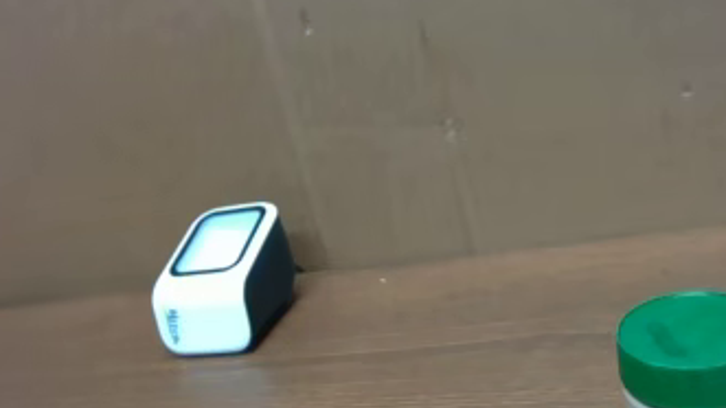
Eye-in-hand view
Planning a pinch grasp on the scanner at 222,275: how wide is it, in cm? approx. 12.1 centimeters
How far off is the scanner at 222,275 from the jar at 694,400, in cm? approx. 39.8 centimeters
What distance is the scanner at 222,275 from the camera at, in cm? approx. 57.6 centimeters
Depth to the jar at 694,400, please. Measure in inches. approx. 11.5 inches
